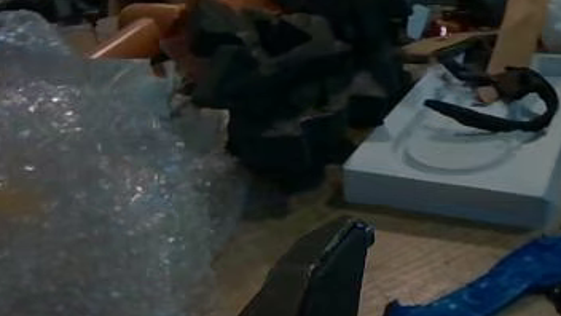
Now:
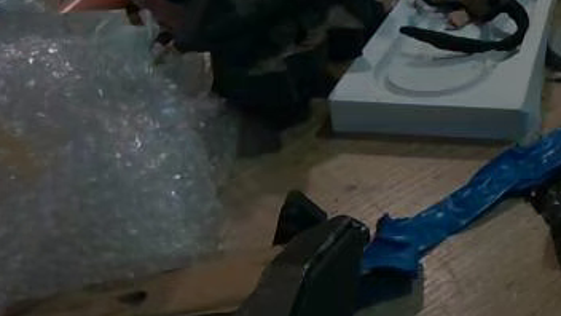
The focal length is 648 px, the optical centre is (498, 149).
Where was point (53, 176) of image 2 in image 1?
[35, 231]
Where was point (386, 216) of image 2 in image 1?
[395, 302]
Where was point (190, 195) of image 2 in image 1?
[182, 260]
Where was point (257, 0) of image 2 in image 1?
[281, 61]
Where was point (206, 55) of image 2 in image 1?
[224, 111]
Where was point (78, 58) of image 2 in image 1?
[83, 108]
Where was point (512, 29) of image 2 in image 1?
[541, 110]
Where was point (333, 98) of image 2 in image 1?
[348, 167]
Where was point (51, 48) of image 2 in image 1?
[56, 97]
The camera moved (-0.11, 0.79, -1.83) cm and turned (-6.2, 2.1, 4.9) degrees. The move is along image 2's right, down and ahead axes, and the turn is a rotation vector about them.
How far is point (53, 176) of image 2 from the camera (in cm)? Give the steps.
Match in image 1: (35, 231)
Lens distortion: too large to triangulate
Depth by eye ≈ 22.3 cm
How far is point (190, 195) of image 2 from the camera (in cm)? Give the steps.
Match in image 1: (182, 260)
Lens distortion: small
Without the rotation = (182, 260) rotated by (6.2, -2.1, -4.9) degrees = (165, 218)
Parallax in x = 165 − 190 = -25 px
Pixels from centre = 165 − 498 = -333 px
Depth = (focal length × move right − pixels from centre × move ahead) / parallax = (648 × (-0.11) − (-333) × (-1.83)) / (-25) = (-71.28 − 609.39) / (-25) = -680.67 / (-25) = 27.2 cm
